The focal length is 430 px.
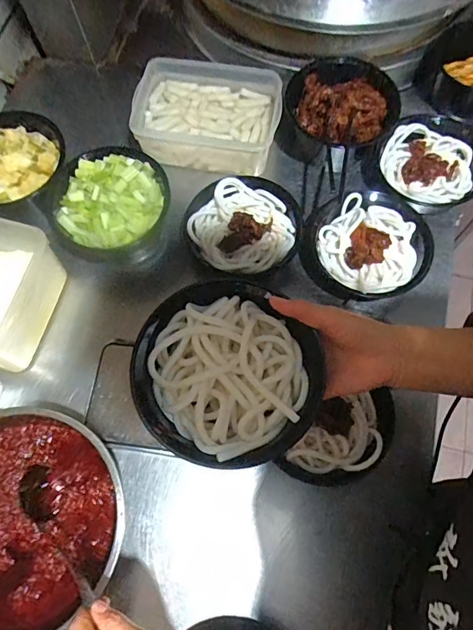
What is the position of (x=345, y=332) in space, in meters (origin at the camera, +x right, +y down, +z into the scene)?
(0.100, 0.016, 0.393)

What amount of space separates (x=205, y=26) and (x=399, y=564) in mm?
996

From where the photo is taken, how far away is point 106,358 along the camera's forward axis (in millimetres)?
574

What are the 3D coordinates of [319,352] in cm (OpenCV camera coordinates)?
(7.9, 3.6, 40.4)

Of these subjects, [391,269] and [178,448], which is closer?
[178,448]

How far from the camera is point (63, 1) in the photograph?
748 mm

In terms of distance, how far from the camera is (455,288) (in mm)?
1600

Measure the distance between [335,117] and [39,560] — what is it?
70.8 centimetres

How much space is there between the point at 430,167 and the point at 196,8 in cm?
60.0

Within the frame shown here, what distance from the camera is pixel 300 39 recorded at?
2.494 ft

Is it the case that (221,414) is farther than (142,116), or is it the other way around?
(142,116)

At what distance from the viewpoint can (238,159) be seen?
2.215ft

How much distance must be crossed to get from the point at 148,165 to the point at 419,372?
1.491ft

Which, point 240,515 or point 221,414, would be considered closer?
point 221,414

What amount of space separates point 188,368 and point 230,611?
1.045 feet

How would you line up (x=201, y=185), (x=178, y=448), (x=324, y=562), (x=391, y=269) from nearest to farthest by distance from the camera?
(x=178, y=448) < (x=324, y=562) < (x=391, y=269) < (x=201, y=185)

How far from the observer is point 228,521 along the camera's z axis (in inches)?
21.26

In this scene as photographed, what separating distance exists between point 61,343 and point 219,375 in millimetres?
331

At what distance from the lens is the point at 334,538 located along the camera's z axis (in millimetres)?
529

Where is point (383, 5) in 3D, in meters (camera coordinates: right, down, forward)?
(0.238, -0.501, 0.696)

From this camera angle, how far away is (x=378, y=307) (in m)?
0.62

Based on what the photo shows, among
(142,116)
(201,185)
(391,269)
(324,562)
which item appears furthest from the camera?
(201,185)

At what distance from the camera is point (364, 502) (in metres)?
0.55
